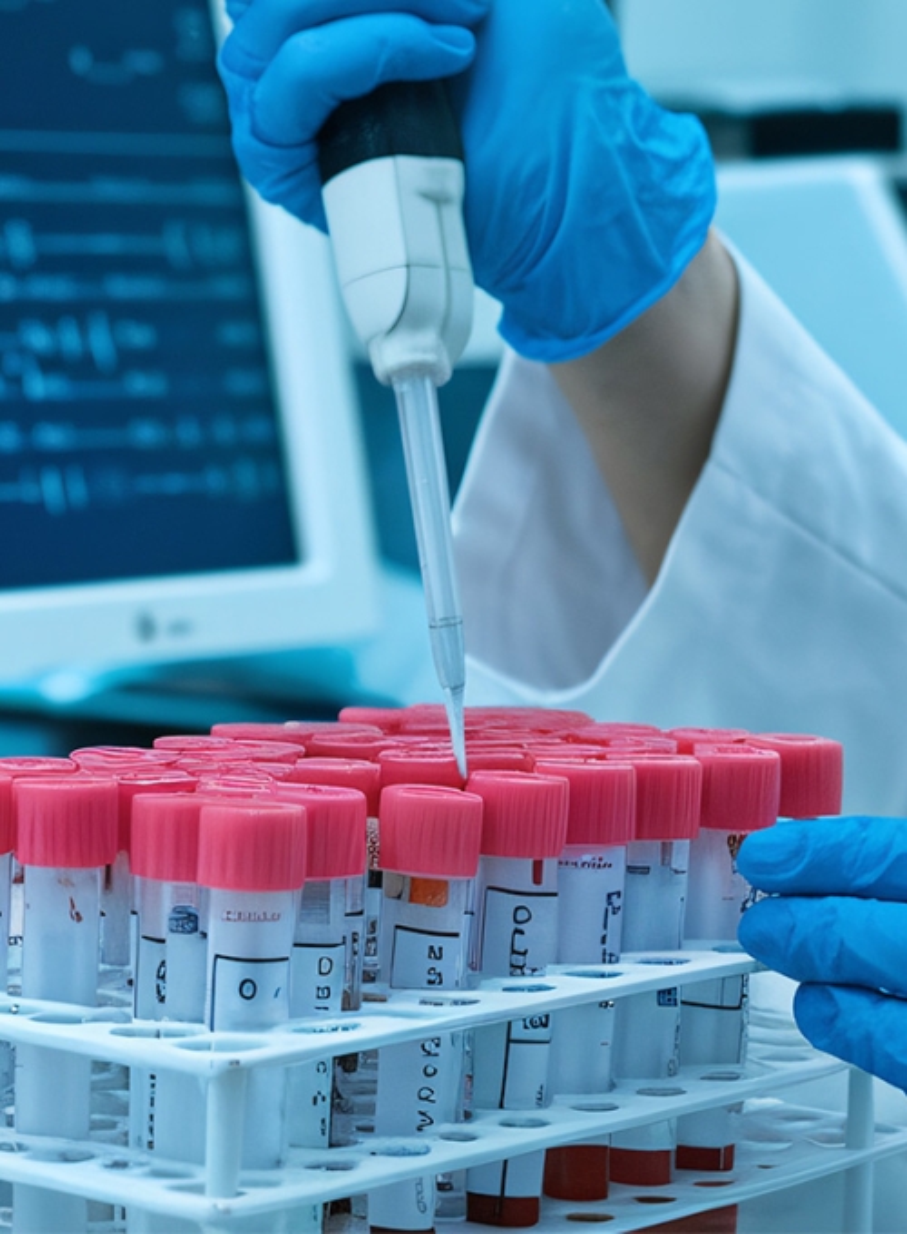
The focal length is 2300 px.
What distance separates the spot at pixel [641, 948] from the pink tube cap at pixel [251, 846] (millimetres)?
about 89 mm
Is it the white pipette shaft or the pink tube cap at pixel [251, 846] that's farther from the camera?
the white pipette shaft
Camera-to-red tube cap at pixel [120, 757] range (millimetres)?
about 422 mm
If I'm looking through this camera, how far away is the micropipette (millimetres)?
about 429 mm
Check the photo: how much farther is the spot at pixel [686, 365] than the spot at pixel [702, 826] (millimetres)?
about 167 mm
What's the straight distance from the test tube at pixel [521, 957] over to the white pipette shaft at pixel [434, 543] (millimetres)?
about 91 mm
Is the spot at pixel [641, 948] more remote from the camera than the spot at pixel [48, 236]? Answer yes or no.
no
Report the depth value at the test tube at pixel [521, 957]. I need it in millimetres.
about 386 mm
